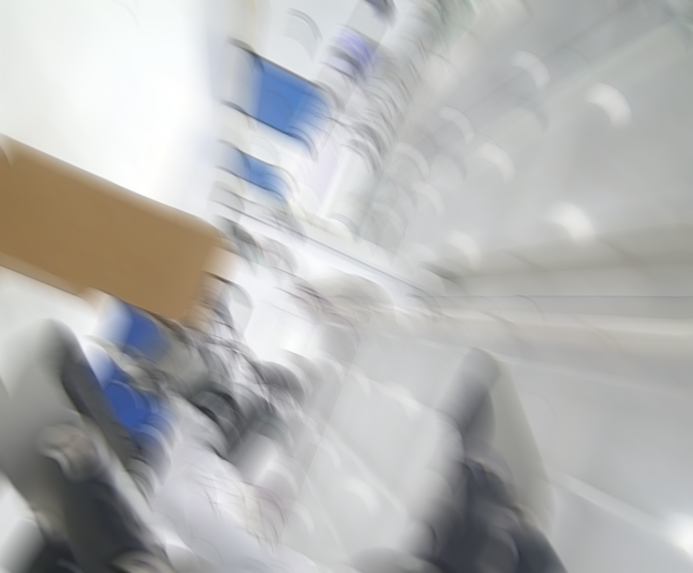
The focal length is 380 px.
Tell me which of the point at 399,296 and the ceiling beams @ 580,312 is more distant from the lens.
point at 399,296
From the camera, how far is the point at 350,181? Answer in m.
9.16
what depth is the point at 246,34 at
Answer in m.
4.01
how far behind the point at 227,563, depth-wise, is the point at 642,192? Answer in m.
6.40
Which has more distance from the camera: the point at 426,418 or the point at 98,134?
point at 426,418
